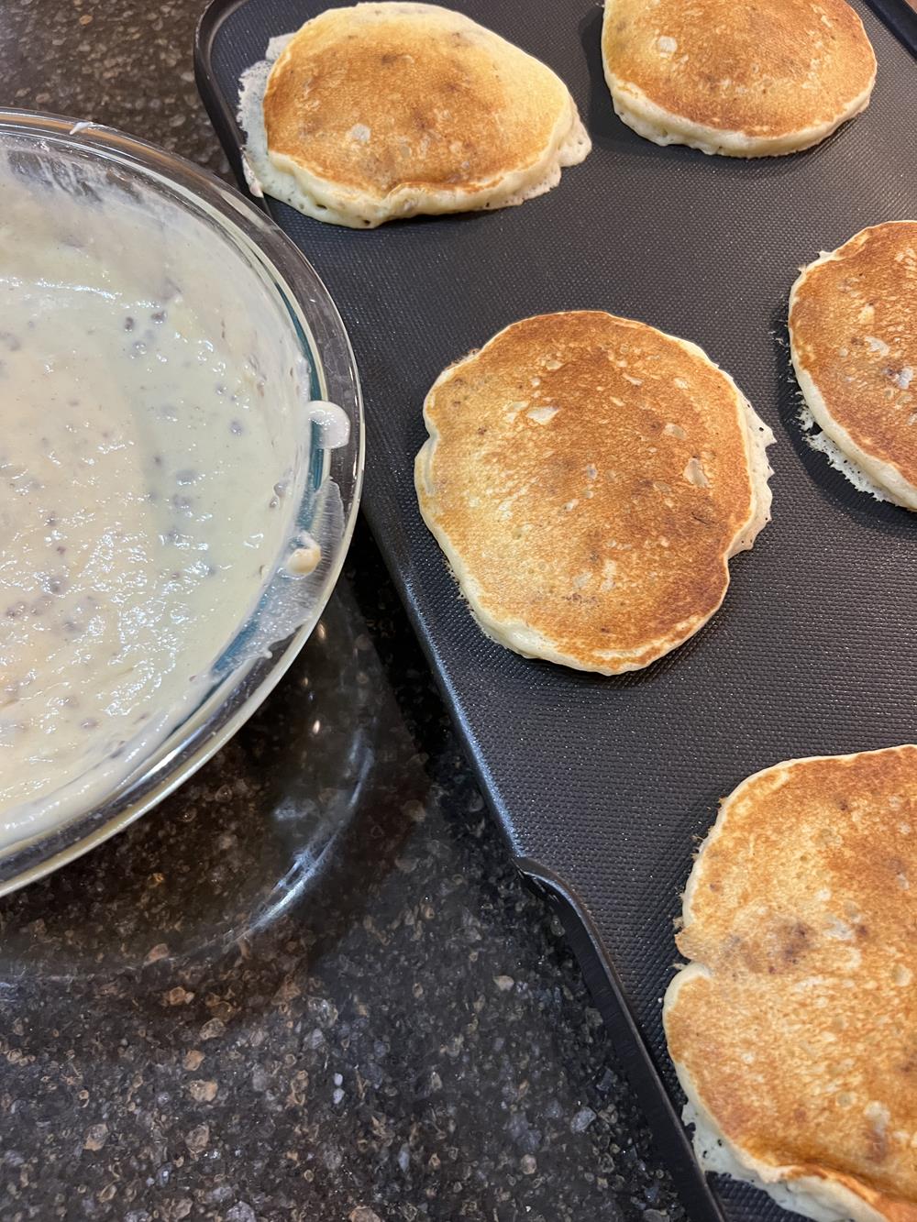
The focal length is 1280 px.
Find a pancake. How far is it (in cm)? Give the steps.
Pixel: (591, 487)
Endpoints: (524, 320), (657, 655)
Size in the image = √((657 − 524)² + (655 − 320)²) = 360 px
Actual size ≈ 9.8 cm
Distance = focal length × actual size ÷ size in the image = 1280 × 9.8 ÷ 360 = 34.8 cm
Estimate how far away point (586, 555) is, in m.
0.338
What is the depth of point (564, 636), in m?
0.331
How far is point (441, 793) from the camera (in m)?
0.341
